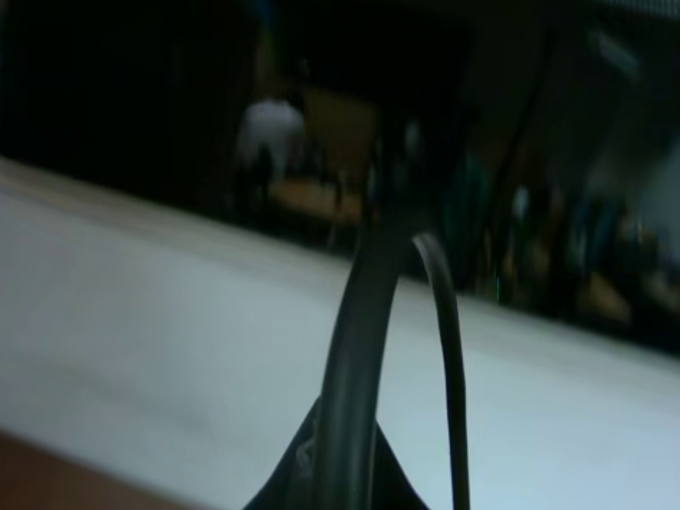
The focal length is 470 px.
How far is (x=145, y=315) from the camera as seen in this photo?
60.6 centimetres

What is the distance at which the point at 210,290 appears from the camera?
1.911ft

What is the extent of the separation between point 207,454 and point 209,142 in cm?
42.2

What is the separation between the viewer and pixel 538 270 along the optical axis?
58.9cm

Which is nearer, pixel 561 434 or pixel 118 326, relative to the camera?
pixel 561 434

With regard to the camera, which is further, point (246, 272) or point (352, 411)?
point (246, 272)

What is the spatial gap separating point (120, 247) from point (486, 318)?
45.8cm

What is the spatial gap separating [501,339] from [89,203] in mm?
531

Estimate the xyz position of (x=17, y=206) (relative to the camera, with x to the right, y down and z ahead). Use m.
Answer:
(-0.420, -0.064, 0.613)

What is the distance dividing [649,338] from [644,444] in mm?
133

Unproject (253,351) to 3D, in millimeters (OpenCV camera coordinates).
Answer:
(-108, 120, 586)

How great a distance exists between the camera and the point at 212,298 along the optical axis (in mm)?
584

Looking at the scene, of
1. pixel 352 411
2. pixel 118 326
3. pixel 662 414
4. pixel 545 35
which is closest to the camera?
pixel 352 411

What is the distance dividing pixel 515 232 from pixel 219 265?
37.3cm

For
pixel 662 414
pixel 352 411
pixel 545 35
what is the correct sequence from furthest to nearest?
pixel 545 35 → pixel 662 414 → pixel 352 411

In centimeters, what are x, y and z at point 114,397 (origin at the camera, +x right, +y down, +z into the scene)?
(-30.7, 19.4, 63.8)

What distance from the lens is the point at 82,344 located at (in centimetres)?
63.1

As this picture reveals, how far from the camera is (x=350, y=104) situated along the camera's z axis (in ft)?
1.981

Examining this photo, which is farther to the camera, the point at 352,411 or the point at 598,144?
the point at 598,144

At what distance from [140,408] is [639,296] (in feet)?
2.188

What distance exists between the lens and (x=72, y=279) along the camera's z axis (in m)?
0.616

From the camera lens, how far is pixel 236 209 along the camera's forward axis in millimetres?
646

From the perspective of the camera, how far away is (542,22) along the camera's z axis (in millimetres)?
549
